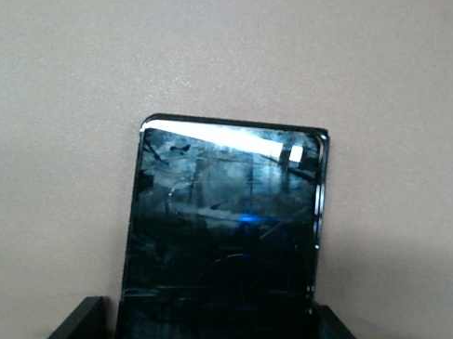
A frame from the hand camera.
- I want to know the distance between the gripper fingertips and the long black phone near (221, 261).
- About 0.04 meters
